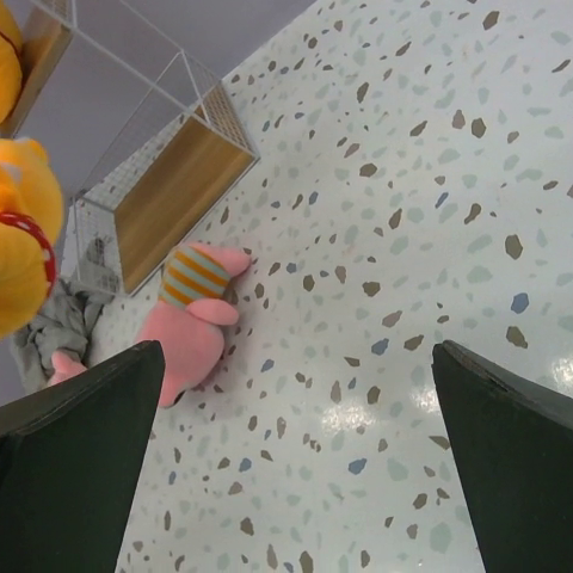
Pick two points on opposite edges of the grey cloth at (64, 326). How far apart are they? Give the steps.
Actual span: about 17.0 cm
Edges: (21, 380), (92, 292)
Span in the image = sqrt((92 - 21)^2 + (380 - 292)^2) = 113 px
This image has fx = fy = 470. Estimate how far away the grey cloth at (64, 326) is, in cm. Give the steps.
Distance = focal length * actual span / span in the image = 470 * 17.0 / 113 = 70.7 cm
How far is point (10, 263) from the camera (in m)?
0.291
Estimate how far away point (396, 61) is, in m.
0.492
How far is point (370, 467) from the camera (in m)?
0.387
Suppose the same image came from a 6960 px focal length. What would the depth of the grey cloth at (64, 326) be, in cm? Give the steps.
Distance = focal length * actual span / span in the image = 6960 * 17.0 / 113 = 1047.1 cm
